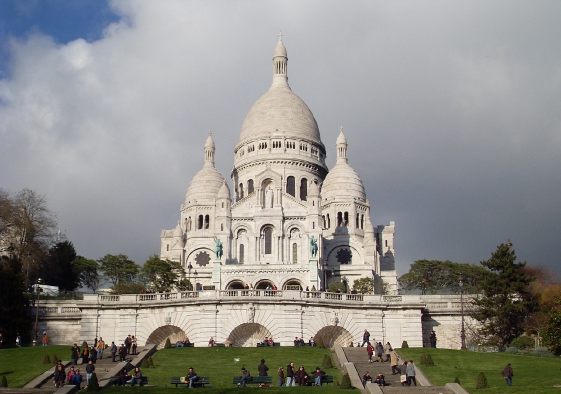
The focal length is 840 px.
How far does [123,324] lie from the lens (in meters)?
51.2

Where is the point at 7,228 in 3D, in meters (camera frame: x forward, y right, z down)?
(65.69, -21.31, 2.49)

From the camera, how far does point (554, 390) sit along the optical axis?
3009 cm

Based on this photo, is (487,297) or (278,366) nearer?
(278,366)

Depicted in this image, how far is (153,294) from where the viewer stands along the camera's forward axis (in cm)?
5222

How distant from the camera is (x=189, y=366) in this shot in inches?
1550

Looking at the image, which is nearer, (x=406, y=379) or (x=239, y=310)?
(x=406, y=379)

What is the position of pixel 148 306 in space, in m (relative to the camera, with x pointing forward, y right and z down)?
(51.31, -8.05, 6.66)

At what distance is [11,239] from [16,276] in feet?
48.3

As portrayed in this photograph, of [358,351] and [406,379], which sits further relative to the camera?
[358,351]

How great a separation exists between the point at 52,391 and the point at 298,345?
57.3ft

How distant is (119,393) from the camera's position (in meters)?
31.4

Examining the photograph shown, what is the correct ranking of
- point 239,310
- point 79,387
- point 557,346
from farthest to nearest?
1. point 239,310
2. point 557,346
3. point 79,387

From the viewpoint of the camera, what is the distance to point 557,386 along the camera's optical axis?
3144 cm

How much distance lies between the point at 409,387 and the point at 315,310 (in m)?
17.2

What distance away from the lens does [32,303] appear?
184 feet

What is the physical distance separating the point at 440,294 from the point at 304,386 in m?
26.2

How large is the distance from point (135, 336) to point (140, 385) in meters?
17.2

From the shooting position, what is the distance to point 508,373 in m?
33.8

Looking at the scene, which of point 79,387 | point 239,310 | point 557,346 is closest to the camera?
point 79,387

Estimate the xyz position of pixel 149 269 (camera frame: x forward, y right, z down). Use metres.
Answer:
(77.25, -12.06, 6.69)

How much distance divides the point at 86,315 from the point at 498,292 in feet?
86.0

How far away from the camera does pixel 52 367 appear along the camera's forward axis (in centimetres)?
3800
